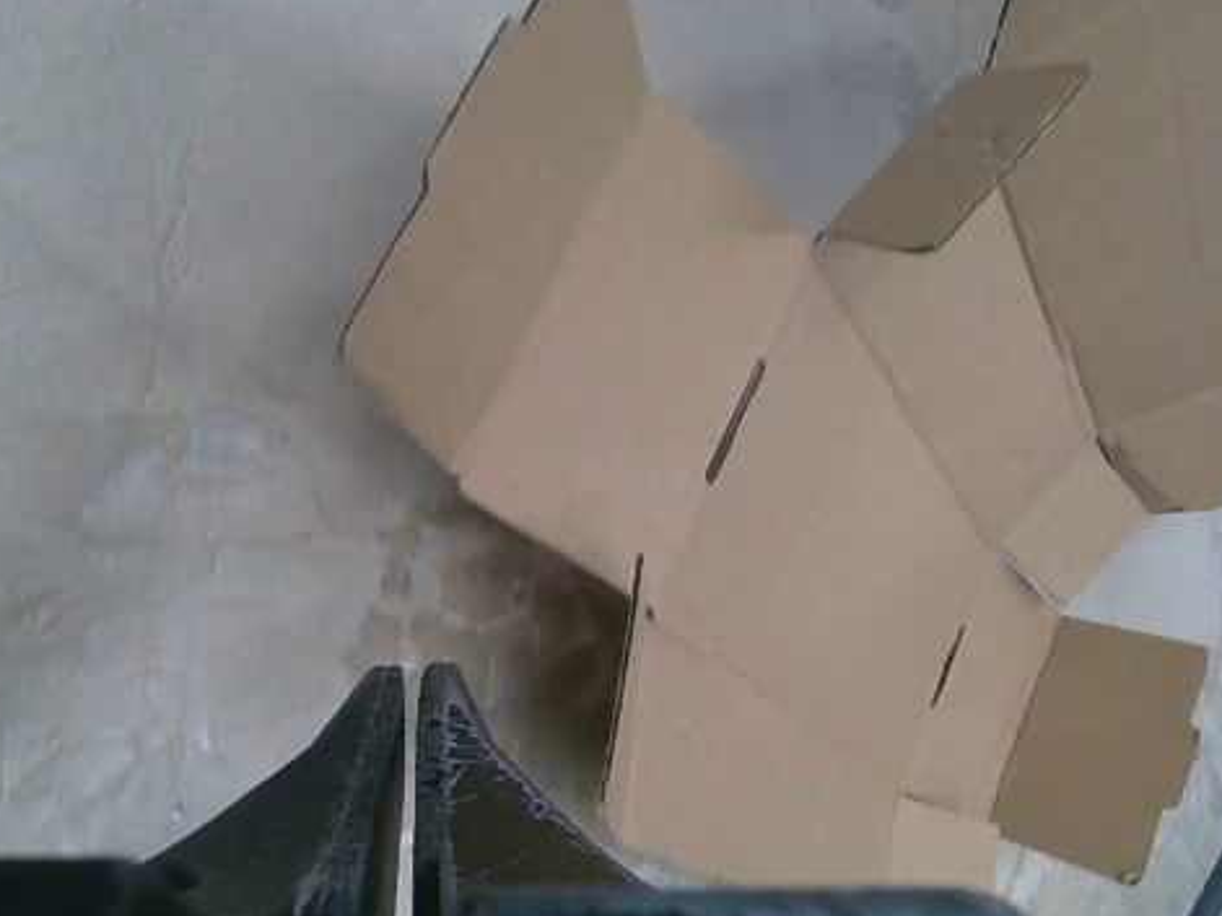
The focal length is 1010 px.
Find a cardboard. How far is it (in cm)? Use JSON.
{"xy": [828, 452], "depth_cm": 25.1}
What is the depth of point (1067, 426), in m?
0.317
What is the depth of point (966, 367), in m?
0.277
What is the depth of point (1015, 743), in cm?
36.4
